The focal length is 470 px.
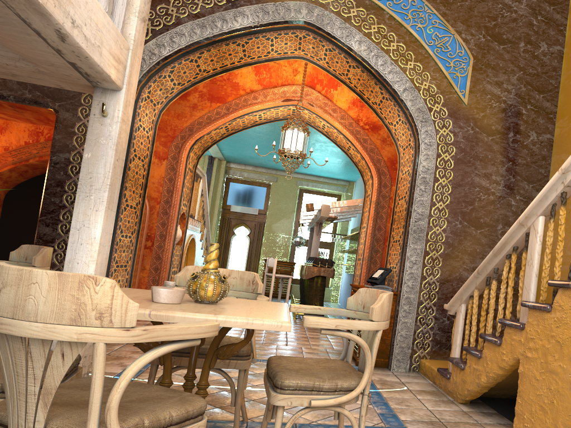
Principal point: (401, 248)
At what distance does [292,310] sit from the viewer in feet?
10.3

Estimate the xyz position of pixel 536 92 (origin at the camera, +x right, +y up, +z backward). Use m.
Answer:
(1.97, 2.29, -7.01)

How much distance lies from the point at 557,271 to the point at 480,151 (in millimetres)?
3445

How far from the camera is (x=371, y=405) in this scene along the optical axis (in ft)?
15.0

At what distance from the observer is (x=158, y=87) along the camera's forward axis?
621 centimetres

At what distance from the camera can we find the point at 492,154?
6.82 metres

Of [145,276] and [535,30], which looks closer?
[535,30]

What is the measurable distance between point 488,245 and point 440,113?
6.53ft

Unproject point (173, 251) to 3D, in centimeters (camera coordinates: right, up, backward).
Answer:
(-425, -6, -891)

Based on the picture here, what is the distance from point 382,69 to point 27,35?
163 inches

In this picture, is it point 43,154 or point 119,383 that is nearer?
point 119,383

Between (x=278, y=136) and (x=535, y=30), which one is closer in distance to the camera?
(x=535, y=30)

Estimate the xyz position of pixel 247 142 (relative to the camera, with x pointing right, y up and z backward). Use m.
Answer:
(-4.29, 2.94, -13.23)

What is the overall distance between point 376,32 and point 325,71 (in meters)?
1.26

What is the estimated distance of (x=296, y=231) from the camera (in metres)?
17.0

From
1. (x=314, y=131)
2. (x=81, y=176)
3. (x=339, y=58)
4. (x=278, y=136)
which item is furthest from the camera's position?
(x=278, y=136)

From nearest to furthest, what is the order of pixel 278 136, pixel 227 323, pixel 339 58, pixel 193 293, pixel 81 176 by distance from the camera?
pixel 227 323, pixel 193 293, pixel 81 176, pixel 339 58, pixel 278 136

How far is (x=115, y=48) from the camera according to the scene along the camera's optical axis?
3492mm

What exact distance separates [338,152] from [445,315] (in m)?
7.91

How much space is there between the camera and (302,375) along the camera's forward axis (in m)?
2.65

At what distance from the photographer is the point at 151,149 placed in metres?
6.69

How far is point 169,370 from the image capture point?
255cm

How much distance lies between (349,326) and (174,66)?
5153 mm
